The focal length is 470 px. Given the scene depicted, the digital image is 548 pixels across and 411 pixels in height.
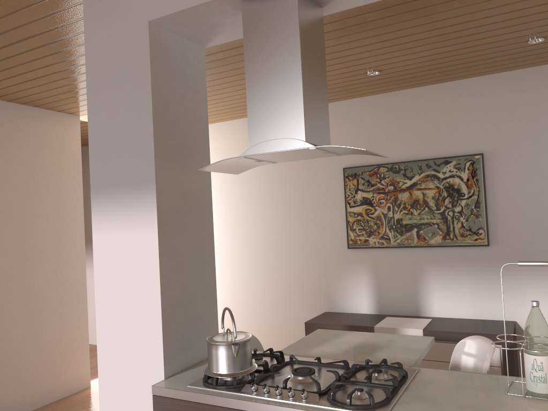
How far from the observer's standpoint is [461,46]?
334cm

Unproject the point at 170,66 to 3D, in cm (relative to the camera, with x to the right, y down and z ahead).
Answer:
(-47, -63, 215)

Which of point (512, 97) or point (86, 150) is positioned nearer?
point (512, 97)

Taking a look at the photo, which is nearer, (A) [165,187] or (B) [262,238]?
(A) [165,187]

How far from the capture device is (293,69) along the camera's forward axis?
179cm

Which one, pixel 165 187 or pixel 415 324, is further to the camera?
pixel 415 324

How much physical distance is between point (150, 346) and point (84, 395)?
2.97 m

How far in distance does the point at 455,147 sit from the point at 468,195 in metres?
0.43

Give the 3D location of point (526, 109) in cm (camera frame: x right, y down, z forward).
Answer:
(210, -80, 395)

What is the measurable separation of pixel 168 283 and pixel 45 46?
187 centimetres

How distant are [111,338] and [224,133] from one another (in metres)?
3.56

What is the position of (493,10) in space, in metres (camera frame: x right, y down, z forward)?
(1.28, -1.14, 2.76)

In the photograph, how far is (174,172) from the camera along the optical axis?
2.13 m

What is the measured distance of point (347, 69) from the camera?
374cm

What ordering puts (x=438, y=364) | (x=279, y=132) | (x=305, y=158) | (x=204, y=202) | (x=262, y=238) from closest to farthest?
(x=279, y=132) → (x=305, y=158) → (x=204, y=202) → (x=438, y=364) → (x=262, y=238)

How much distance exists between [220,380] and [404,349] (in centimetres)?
131

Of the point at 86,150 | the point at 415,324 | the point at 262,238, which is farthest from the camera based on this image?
the point at 86,150

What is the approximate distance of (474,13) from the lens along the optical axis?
2794 millimetres

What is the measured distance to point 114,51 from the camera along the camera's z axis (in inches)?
84.1

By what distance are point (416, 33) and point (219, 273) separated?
340 centimetres

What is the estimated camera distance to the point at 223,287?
540 cm

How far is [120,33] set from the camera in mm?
2119

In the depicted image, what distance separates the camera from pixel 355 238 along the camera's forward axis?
4.64 metres
